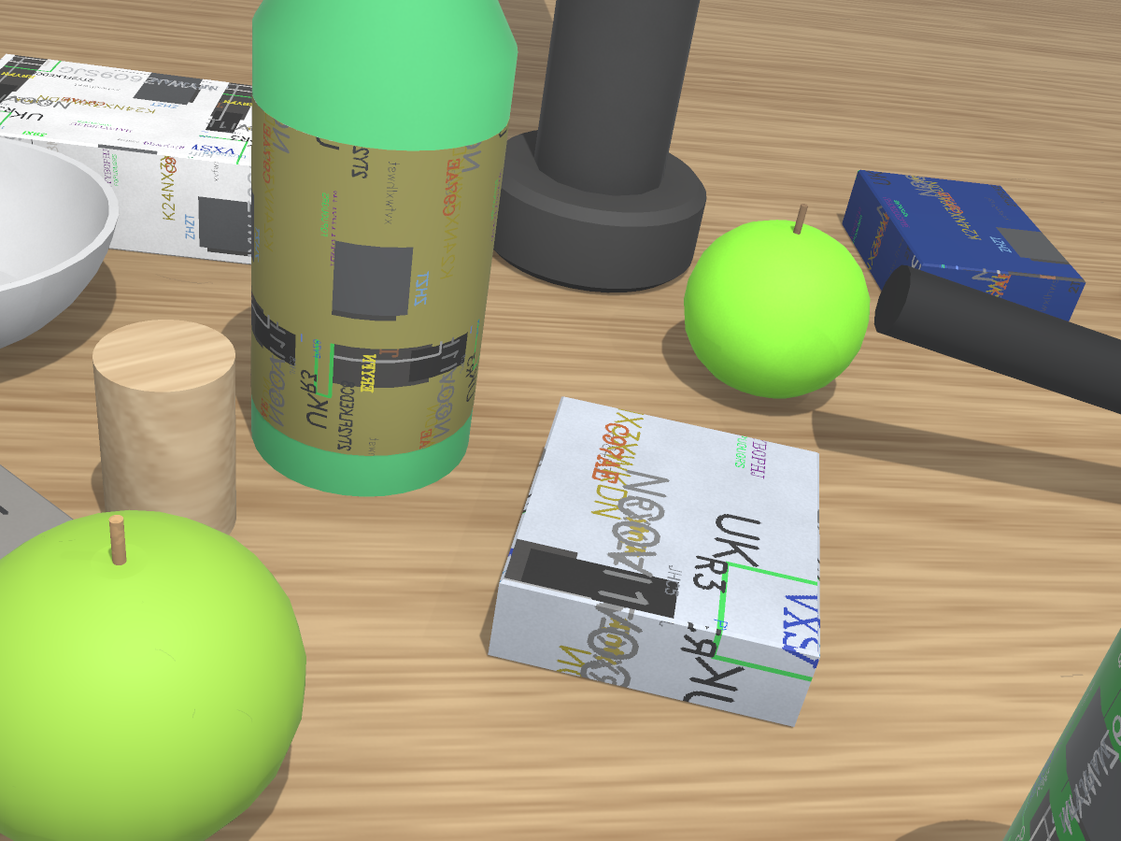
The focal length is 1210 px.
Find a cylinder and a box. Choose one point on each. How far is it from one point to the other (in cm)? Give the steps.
Cylinder: pixel (168, 420), depth ≈ 29.7 cm
Box: pixel (668, 563), depth ≈ 31.0 cm
Gap in the image plane ≈ 12.9 cm
Depth gap = 31.0 − 29.7 = 1.3 cm
Distance = √(gap in the image plane² + depth gap²) = √(12.9² + 1.3²) = 13.0 cm
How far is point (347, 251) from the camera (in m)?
0.310
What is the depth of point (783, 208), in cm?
57.9
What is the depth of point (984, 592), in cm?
36.0
